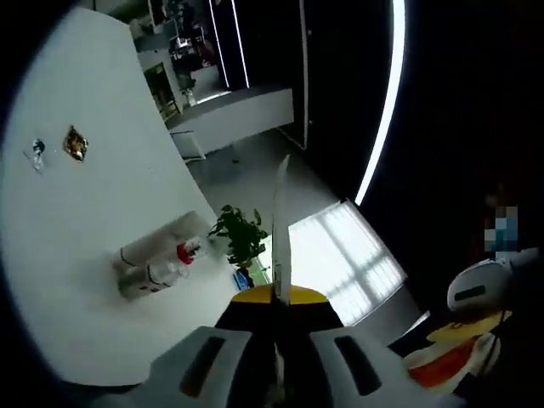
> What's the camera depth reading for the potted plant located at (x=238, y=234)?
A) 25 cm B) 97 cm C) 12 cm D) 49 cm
B) 97 cm
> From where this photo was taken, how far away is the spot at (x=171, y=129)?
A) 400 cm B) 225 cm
B) 225 cm
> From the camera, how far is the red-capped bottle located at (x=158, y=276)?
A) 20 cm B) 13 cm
A) 20 cm
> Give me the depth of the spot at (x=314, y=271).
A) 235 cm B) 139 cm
A) 235 cm
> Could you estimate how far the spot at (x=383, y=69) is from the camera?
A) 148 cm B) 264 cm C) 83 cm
A) 148 cm
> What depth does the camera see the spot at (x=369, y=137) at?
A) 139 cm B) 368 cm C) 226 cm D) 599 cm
C) 226 cm
